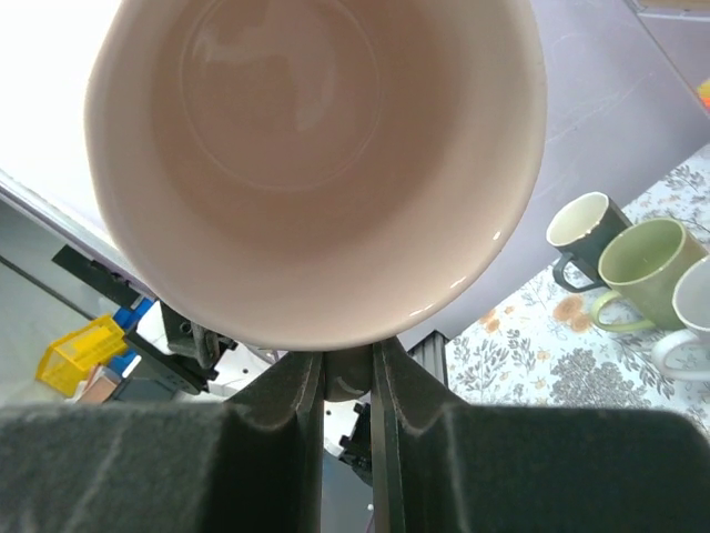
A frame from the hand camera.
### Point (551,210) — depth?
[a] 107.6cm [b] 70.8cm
b

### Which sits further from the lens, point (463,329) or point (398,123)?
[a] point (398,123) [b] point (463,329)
b

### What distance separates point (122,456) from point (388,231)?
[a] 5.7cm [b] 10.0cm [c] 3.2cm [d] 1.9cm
b

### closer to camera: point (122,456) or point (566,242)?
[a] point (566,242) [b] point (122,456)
b

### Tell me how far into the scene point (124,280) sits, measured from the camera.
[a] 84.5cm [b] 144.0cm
a

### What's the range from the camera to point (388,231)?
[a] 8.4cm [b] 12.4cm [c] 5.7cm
b

